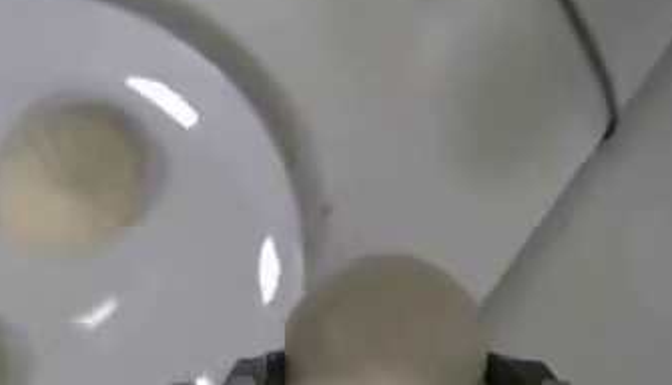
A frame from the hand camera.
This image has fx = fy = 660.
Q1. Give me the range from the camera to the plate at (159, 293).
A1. 0.419 m

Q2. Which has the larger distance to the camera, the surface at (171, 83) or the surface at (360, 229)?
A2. the surface at (360, 229)

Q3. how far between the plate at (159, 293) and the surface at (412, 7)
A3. 0.254 m

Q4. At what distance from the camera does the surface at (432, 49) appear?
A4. 0.462 m

